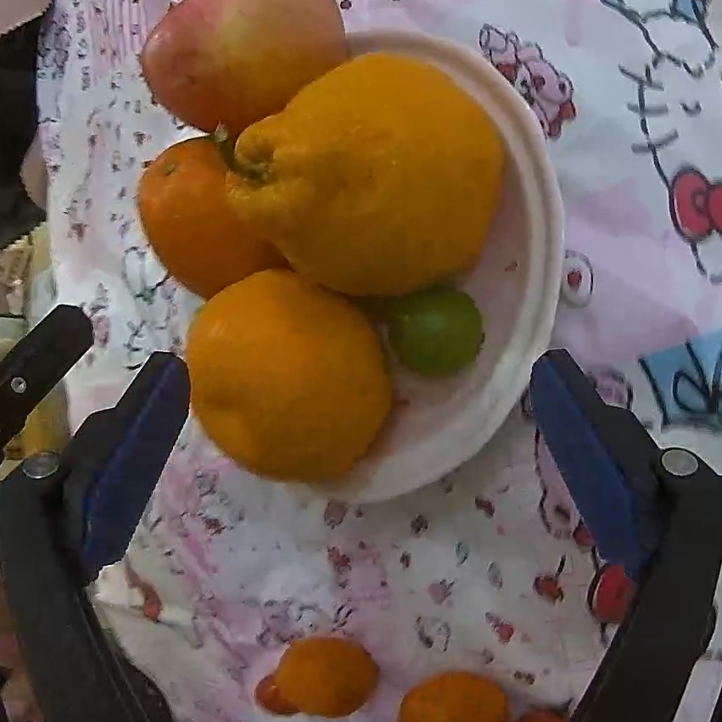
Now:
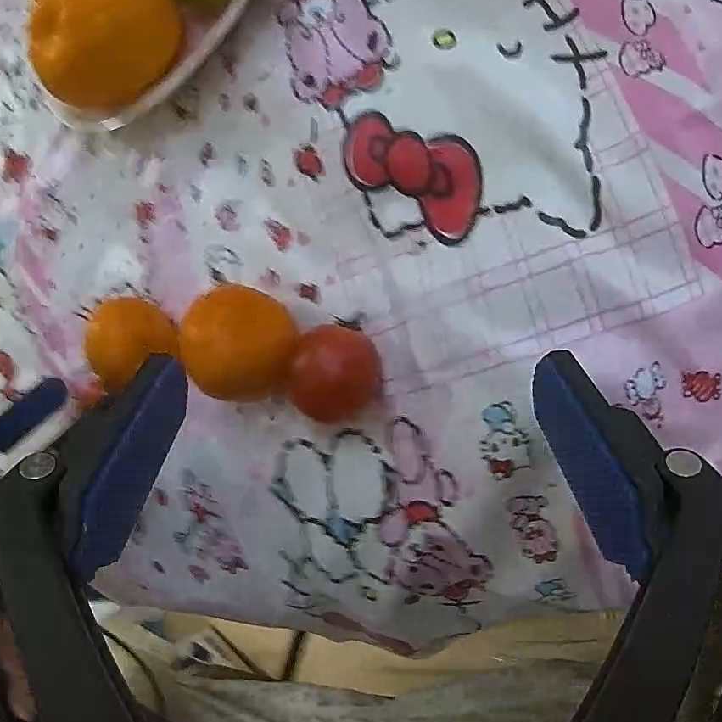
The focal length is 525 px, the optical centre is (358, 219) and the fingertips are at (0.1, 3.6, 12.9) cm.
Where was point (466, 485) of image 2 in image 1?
out of view
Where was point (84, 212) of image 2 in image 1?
[255, 517]
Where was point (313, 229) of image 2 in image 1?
[539, 633]
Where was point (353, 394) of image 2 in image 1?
out of view
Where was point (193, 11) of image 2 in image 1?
[407, 372]
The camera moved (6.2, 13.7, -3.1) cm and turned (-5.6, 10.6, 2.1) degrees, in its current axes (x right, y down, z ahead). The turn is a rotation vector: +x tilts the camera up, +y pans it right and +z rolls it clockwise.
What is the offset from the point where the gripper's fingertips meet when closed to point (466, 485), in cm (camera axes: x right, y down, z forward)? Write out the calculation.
Match in image 1: out of view, so can't triangulate
Depth by eye ≈ 14.9 cm
Right of the camera ≈ 3.4 cm
Down from the camera ≈ 8.5 cm
From the fingertips = (right, down, depth) - fingertips = (3.4, 8.5, 14.9) - (0.1, 3.6, 12.9) = (3.3, 4.9, 2.0) cm
Would the fingertips close on that exact spot? no
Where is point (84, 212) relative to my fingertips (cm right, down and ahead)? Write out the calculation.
Match in image 1: (255, 517)
Lens distortion: too large to triangulate
Depth by eye ≈ 26.6 cm
Right of the camera ≈ -15.4 cm
Down from the camera ≈ -0.4 cm
From the fingertips = (right, down, depth) - fingertips = (-15.4, -0.4, 26.6) - (0.1, 3.6, 12.9) = (-15.5, -4.0, 13.7) cm
Would the fingertips close on that exact spot? no
